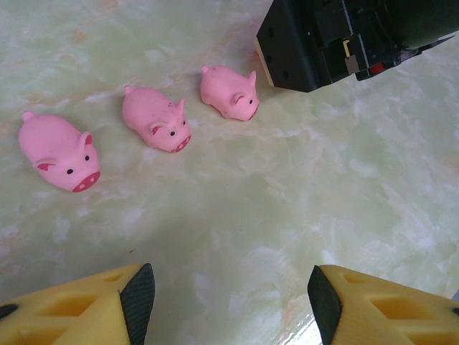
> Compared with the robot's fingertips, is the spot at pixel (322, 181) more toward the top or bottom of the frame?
top
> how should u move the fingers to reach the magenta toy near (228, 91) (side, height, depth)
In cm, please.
0.4 left, 2.6 up and 13.1 forward
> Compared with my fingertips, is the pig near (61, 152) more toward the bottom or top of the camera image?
top
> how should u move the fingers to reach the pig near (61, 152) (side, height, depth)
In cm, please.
9.2 left, 0.9 up and 6.4 forward
